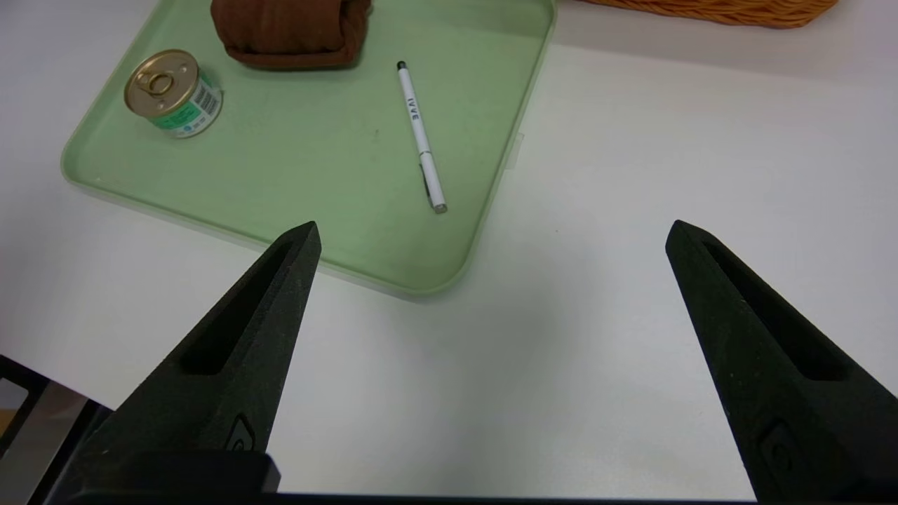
* **width of the small tin can located at column 172, row 95 in scene (metres):** 0.073
* **the slim white pen located at column 429, row 167 observed depth (metres):** 0.325
